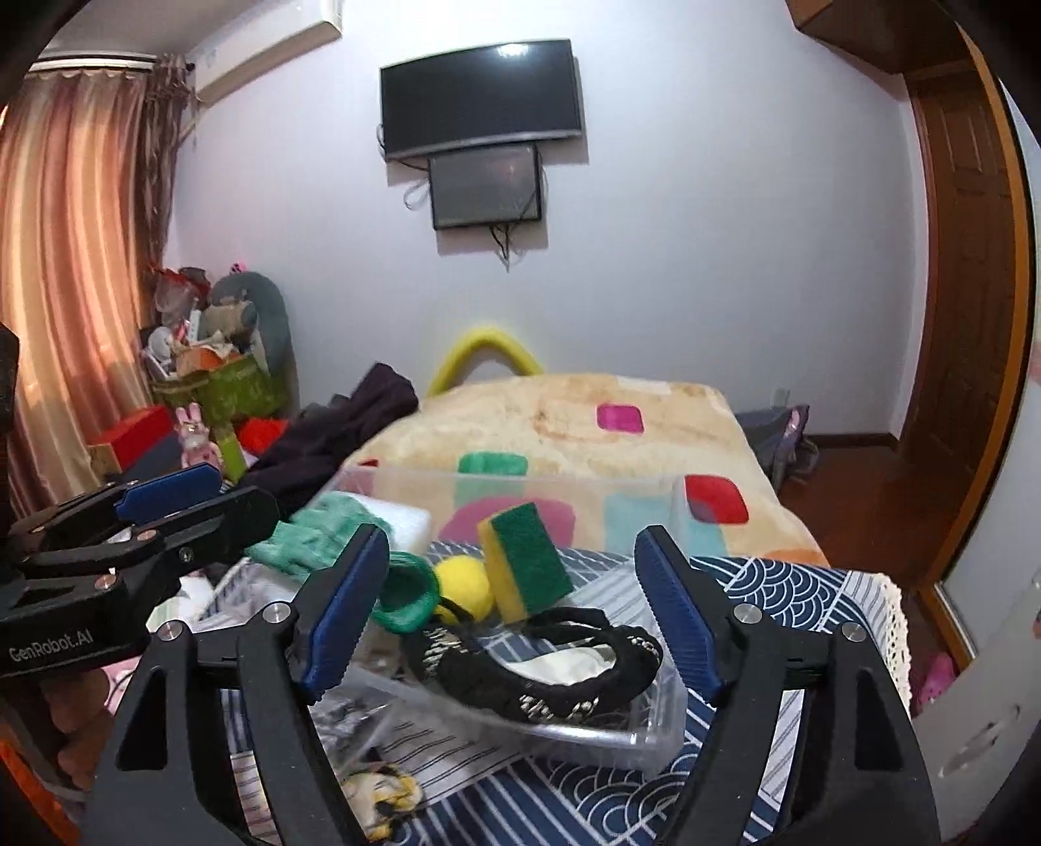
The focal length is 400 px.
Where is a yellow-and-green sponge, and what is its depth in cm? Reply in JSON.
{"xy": [524, 560], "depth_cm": 22.9}
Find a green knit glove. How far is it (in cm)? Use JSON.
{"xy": [319, 537], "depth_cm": 20.2}
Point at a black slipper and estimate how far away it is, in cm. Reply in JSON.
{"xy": [540, 671], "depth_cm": 13.2}
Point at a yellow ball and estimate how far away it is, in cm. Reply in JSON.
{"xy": [464, 586], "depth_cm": 22.7}
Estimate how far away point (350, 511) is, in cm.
22.4
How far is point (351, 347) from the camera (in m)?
1.613
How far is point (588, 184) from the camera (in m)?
1.223
